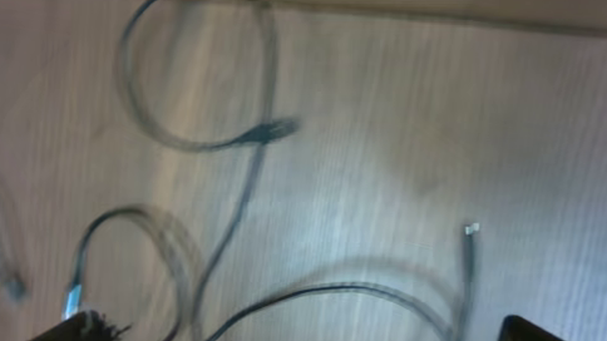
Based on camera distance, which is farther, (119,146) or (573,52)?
(119,146)

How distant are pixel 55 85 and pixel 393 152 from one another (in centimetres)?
30.6

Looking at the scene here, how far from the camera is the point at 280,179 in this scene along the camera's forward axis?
0.33m

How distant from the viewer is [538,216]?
0.29 meters

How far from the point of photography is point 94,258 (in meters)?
0.37

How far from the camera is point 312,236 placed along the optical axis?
0.33 m

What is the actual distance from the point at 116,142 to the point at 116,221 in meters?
0.07

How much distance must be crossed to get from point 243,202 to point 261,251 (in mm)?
43

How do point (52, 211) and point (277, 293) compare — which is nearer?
point (277, 293)

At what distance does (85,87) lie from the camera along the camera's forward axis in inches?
14.37

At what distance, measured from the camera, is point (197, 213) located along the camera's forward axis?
0.35 metres

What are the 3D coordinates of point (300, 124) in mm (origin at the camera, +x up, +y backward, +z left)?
(36, -323, 2)

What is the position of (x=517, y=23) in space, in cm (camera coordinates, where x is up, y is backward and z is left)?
(10.2, -28.3, -14.9)

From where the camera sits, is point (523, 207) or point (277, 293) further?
point (277, 293)

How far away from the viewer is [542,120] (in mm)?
283

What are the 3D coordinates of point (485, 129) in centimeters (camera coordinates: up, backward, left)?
(2.9, -29.2, -13.2)

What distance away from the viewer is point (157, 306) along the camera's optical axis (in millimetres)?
360

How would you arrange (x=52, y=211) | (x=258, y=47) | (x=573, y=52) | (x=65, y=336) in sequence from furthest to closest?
(x=52, y=211), (x=258, y=47), (x=573, y=52), (x=65, y=336)

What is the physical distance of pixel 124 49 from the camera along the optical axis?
0.35 metres

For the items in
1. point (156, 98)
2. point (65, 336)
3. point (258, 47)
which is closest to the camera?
point (65, 336)

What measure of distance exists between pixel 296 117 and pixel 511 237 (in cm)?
18.3

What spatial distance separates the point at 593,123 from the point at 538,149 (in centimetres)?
3.9

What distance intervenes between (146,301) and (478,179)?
0.30 meters
